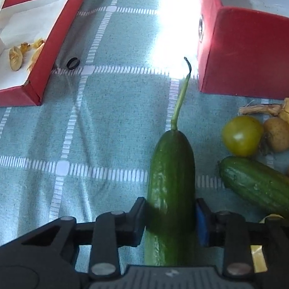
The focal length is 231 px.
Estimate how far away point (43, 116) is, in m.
0.198
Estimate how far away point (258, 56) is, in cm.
15.5
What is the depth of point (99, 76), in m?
0.214
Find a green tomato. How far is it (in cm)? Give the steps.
Pixel: (242, 135)
Endpoints: (234, 154), (248, 115)
Size in the image = √((248 − 234)² + (154 − 115)²) = 41 px
Actual size ≈ 3.2 cm
Depth = focal length × actual size / size in the image = 231 × 3.2 / 41 = 18.0 cm
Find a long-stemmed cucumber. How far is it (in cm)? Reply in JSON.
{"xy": [171, 173], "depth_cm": 14.0}
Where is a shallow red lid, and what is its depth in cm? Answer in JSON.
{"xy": [54, 35], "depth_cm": 20.2}
